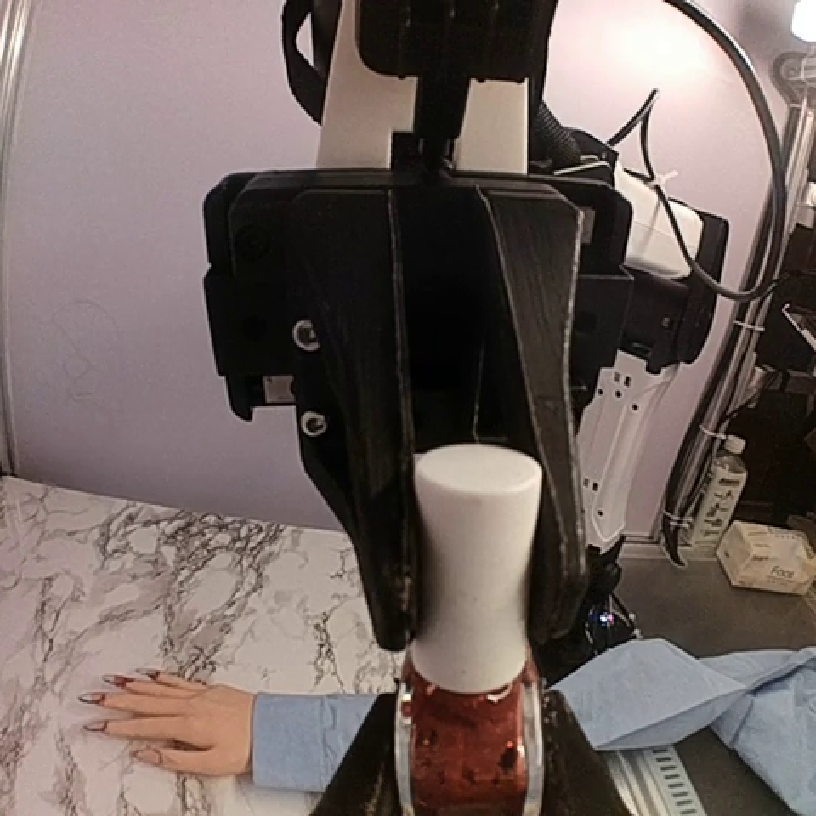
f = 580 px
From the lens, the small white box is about 76 cm away.
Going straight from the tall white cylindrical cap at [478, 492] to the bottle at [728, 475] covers 86 cm.
